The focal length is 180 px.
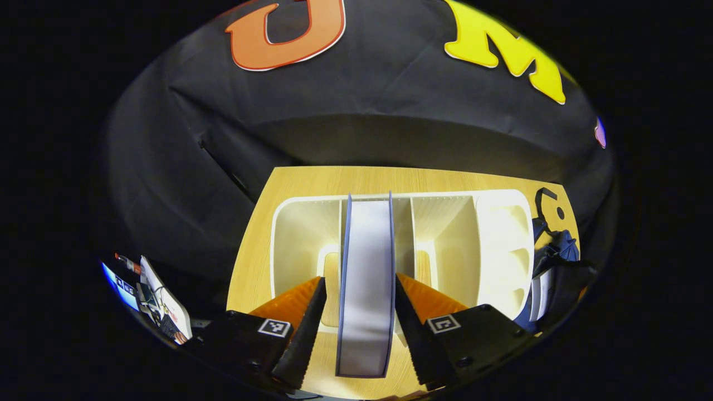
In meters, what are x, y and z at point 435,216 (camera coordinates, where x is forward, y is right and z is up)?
(0.230, 0.112, -0.022)

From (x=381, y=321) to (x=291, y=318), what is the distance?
0.063 meters

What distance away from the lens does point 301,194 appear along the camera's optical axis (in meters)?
0.442

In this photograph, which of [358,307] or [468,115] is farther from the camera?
[468,115]

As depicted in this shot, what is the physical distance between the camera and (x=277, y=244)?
193 mm

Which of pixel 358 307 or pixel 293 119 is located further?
pixel 293 119

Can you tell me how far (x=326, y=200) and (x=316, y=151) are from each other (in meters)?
0.286

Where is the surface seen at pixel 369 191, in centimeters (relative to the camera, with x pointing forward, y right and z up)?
(42.5, 3.3, 3.1)

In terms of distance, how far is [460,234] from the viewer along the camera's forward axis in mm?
223

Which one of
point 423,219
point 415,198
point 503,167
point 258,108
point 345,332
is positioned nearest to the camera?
point 345,332

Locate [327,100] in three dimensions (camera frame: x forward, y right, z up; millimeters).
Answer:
(301, -57, 238)

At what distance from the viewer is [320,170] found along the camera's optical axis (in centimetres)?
48.2

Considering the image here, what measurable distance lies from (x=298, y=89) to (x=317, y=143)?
164 mm

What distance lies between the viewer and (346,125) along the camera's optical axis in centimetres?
35.0

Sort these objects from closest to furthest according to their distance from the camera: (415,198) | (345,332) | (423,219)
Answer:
(345,332) → (415,198) → (423,219)

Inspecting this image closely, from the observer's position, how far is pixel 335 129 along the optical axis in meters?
0.365

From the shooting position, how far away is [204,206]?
0.452 metres

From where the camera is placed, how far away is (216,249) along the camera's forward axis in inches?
20.70

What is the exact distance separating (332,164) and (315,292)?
41.3cm

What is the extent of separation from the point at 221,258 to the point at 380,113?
0.821m

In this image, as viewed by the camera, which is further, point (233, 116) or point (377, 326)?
point (233, 116)

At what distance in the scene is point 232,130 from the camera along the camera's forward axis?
1.209ft

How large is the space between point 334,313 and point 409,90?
1.629ft
